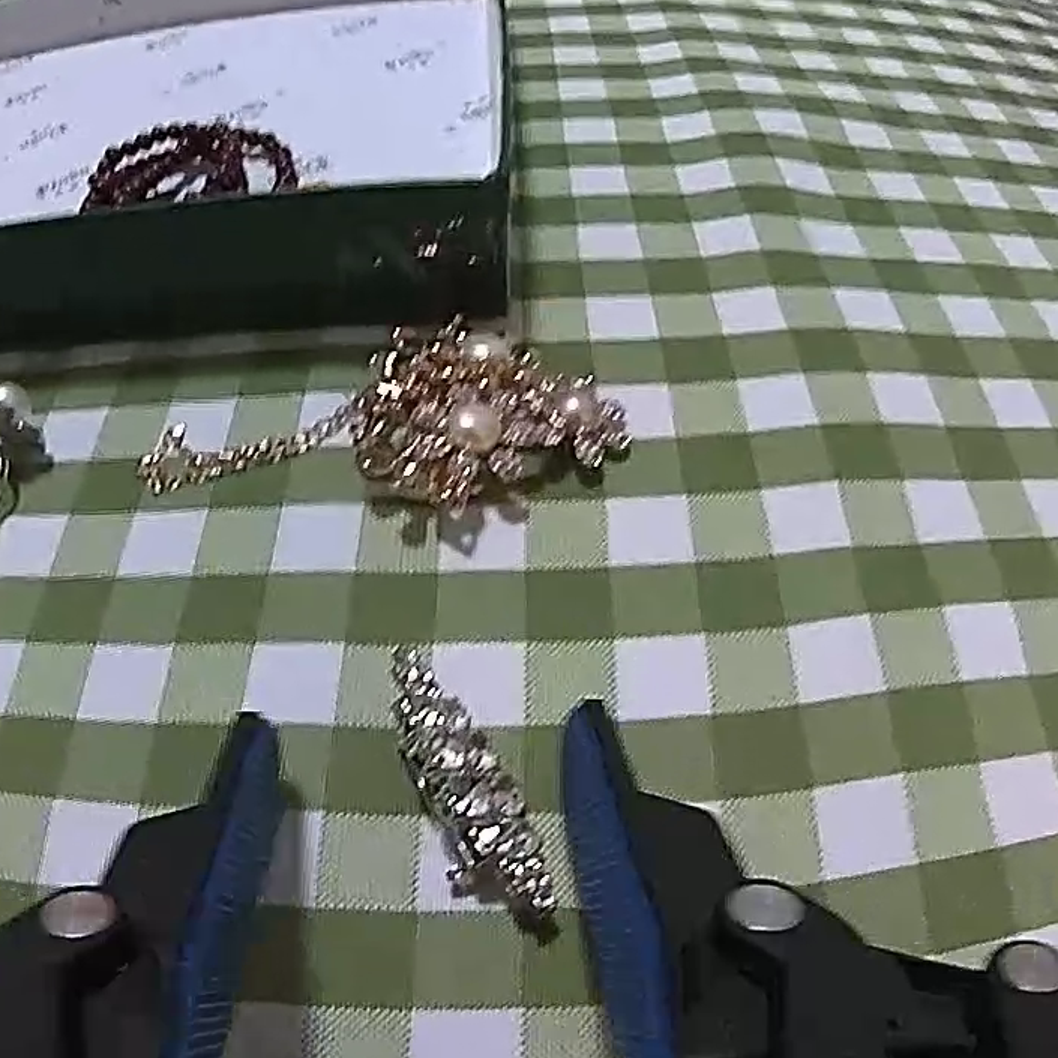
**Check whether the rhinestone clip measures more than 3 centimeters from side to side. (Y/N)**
N

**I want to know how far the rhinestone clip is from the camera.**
roughly 12.5 centimeters

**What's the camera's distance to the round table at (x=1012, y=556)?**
roughly 14.4 centimeters

